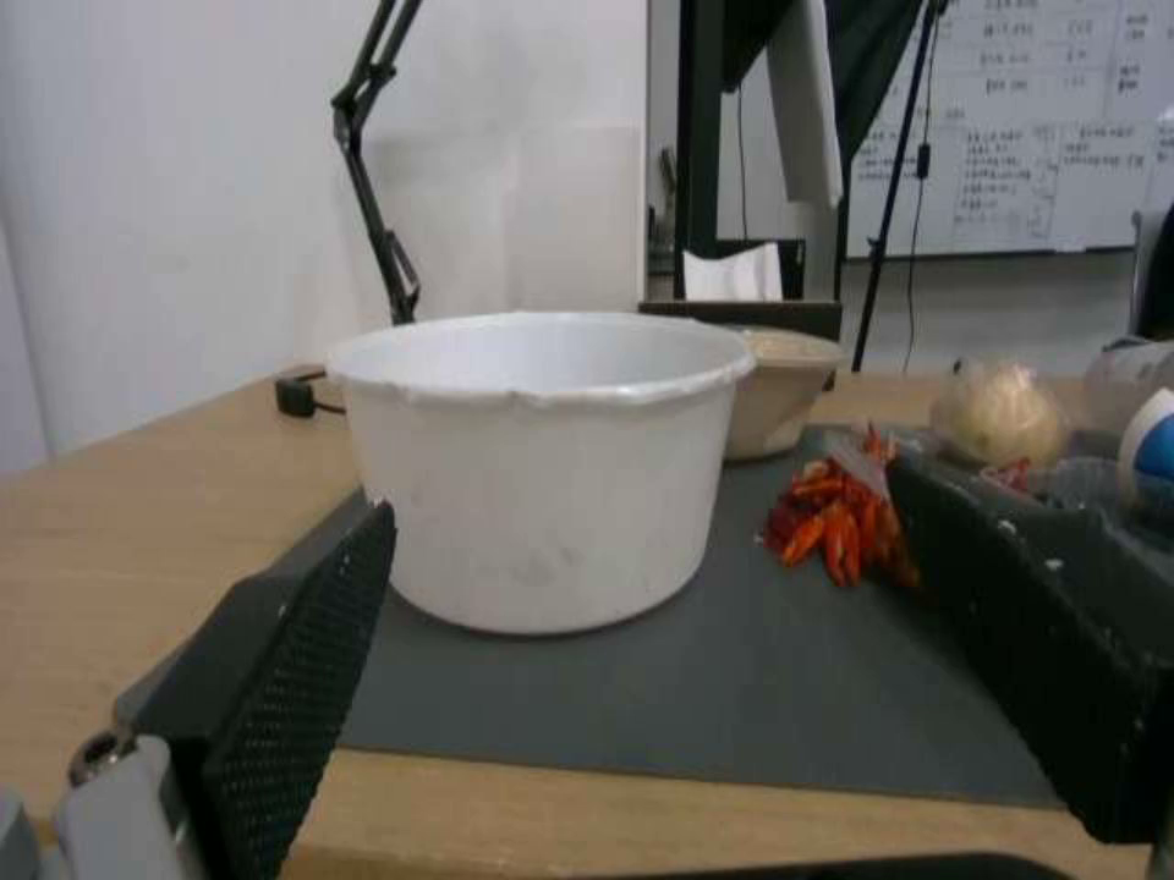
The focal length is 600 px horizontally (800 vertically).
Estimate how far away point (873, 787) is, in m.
0.198
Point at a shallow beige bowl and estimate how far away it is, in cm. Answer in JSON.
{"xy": [796, 362], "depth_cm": 42.7}
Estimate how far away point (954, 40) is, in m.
2.104
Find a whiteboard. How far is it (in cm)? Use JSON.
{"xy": [1053, 89], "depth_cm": 209.3}
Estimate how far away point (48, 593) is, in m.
0.318
